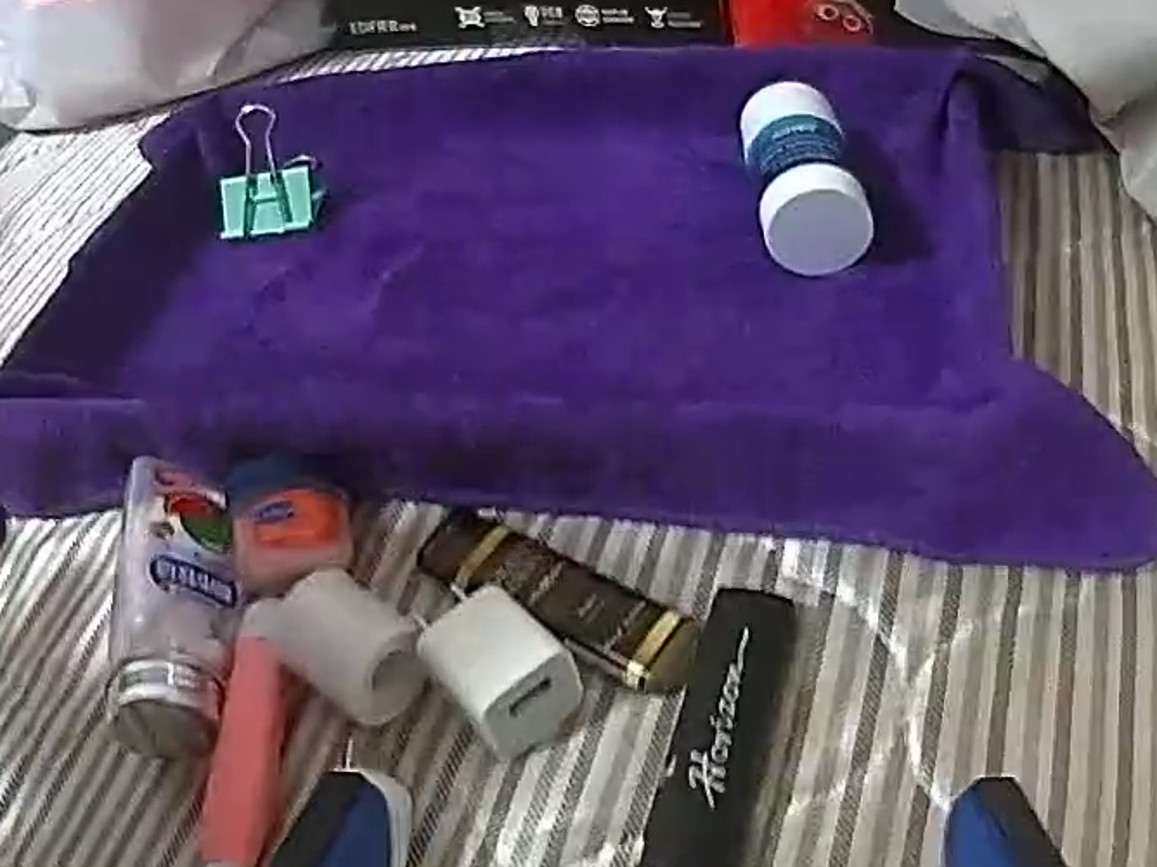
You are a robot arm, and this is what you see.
To slide the blue-and-white bottle at (806, 180) until it touches the green binder clip, which way, left or right, must the blue-and-white bottle at (806, 180) be pushed as seen in the image?
(a) left
(b) right
=> (a) left
Does hugging the left side of the frame give more or less clearance from the orange tin at (286, 528) than hugging the right side?
(a) more
(b) less
=> (b) less
To move the blue-and-white bottle at (806, 180) off the picture by the shortest route, should it be slid left or right?
(a) right
(b) left
=> (a) right
After a horizontal mirror of the image, is the white cylinder at (352, 639) found to the right or left of the dark gold tube?
(a) left
(b) right
=> (b) right
In a depth map coloured red for near and blue for far, would the green binder clip be redder than the white cylinder at (352, 639)?
(a) yes
(b) no
=> (b) no
Which way would a fan aimed from the dark gold tube at the white cylinder at (352, 639) push the air, right or left as seen by the camera?
(a) right
(b) left
=> (b) left
